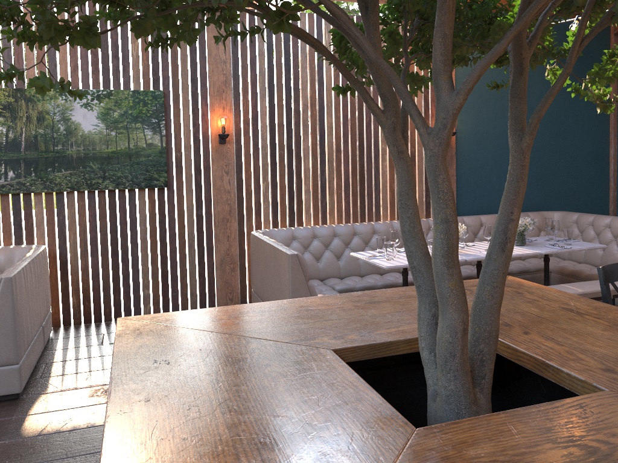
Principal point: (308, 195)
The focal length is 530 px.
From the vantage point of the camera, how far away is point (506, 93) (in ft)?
22.5

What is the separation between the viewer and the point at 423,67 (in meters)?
2.19

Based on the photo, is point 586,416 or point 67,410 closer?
point 586,416

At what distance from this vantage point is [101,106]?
5258mm

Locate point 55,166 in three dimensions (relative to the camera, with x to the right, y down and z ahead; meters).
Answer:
(-2.45, -0.28, 5.16)

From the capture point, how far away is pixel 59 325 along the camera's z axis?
5304mm

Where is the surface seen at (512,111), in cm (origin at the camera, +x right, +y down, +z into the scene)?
(56, -23, 148)

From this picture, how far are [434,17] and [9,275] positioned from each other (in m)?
3.19

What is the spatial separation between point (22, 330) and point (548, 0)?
3.89 meters

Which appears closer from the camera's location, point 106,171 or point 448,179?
point 448,179

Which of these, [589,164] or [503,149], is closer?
[503,149]

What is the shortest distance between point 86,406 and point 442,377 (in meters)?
2.96

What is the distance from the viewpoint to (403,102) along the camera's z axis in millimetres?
1268

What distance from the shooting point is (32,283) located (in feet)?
13.8

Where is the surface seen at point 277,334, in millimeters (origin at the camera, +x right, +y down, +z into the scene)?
(-103, 460, 1769)

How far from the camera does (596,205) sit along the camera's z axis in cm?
739

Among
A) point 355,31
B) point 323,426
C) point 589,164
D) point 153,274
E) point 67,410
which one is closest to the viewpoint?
point 323,426

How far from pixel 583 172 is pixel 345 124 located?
3.57 meters

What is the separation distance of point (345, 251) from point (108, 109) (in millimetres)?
2878

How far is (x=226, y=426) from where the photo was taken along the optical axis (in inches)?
45.4

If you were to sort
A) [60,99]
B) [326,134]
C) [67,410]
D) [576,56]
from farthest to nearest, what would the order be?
[326,134], [60,99], [67,410], [576,56]

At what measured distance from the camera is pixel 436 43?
1232mm

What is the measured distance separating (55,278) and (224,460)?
487 centimetres
